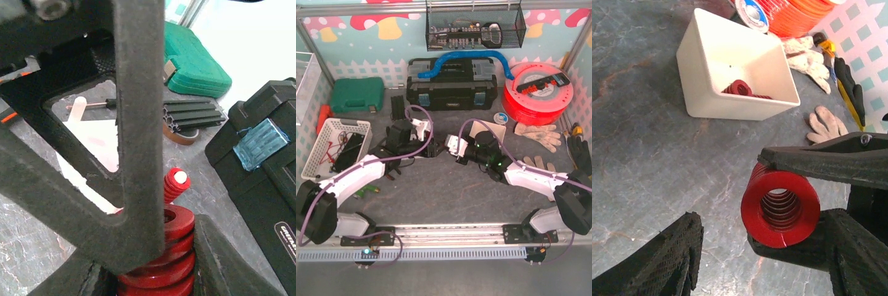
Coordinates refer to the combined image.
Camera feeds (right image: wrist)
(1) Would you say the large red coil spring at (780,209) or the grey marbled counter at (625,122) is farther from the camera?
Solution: The grey marbled counter
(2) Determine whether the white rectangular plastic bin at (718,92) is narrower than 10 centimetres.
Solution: No
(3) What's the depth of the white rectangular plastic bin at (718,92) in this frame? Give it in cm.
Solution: 24.8 centimetres
